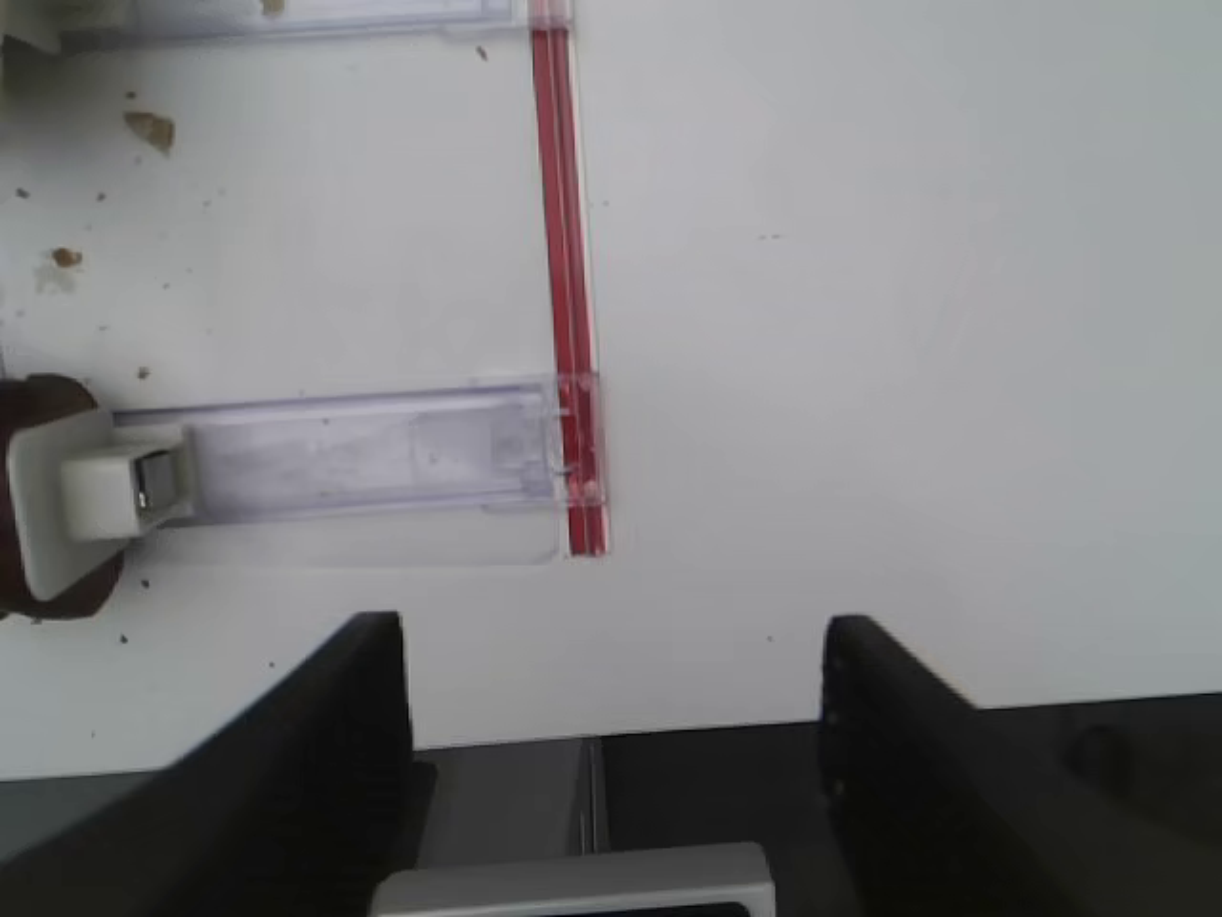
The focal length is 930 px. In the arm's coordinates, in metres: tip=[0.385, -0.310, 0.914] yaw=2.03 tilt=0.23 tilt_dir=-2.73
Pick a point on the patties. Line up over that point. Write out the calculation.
Patties: at (73, 591)
Going straight down, the gripper lands at: (605, 461)
Error right in the image ≈ -0.131 m
Error up in the image ≈ -0.026 m
Image right, in the arm's axes = (cos(yaw), sin(yaw)) = (cos(2.03), sin(2.03)) = (-0.443, 0.896)
Image up, in the arm's axes = (-sin(yaw), cos(yaw)) = (-0.896, -0.443)
Move = error right × image right + error up × image up = -0.131 × (-0.443, 0.896) + (-0.026) × (-0.896, -0.443) = (0.081, -0.106) m
Goal = tip + move = (0.385, -0.310) + (0.081, -0.106) = (0.466, -0.416) m
Length of the move = √(0.081² + (-0.106)²) = 0.133 m
Lined up before moving (within 0.02 m)? 0.133 ≥ 0.02, so no
